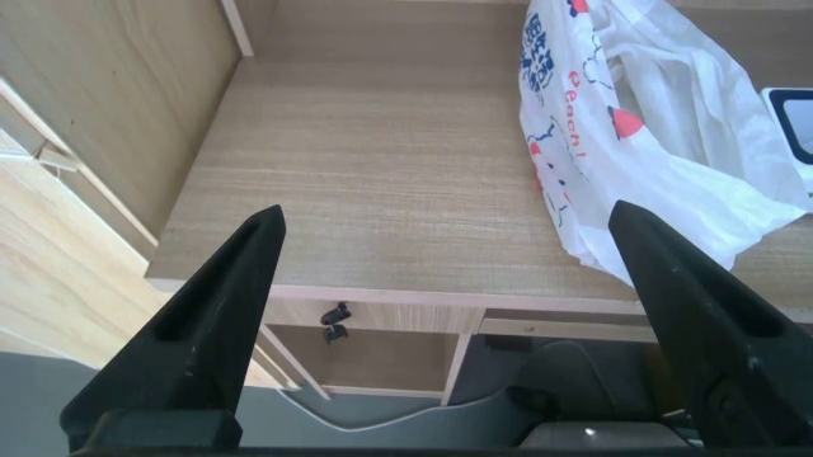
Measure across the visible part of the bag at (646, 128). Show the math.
True size ≈ 20.9 cm
Edges: (535, 165), (756, 93)
Size in pixels = √((756 - 535)² + (165 - 93)²) = 232 px
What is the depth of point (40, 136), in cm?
30.7
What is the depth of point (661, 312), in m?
0.10
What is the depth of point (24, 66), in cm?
28.3
